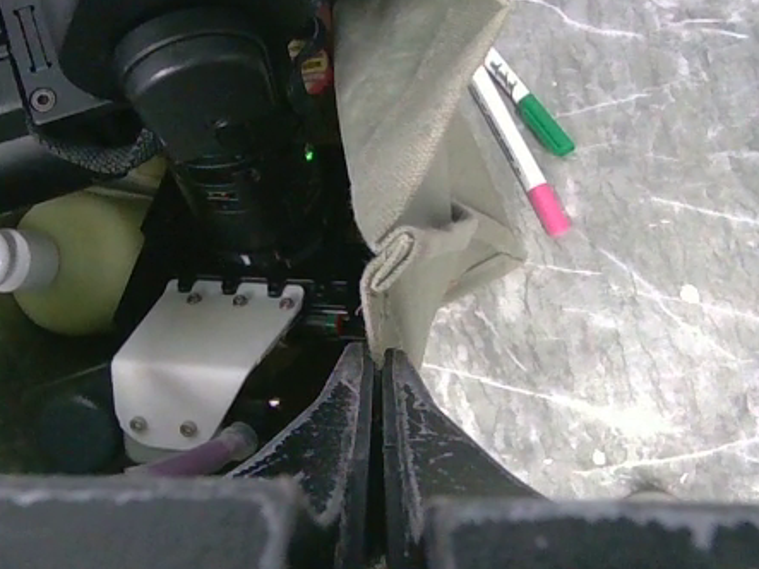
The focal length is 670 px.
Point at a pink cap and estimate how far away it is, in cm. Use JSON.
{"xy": [543, 196], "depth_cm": 38.8}
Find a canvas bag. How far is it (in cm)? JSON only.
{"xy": [420, 14], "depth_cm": 17.3}
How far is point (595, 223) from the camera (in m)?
0.390
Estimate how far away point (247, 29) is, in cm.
15.3
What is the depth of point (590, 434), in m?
0.388
